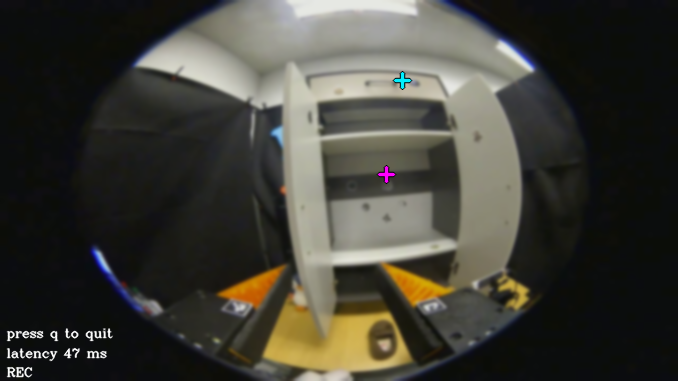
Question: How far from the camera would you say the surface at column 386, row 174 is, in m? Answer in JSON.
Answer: {"result_m": 0.777}

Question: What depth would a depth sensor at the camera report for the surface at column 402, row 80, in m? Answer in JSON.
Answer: {"result_m": 0.540}

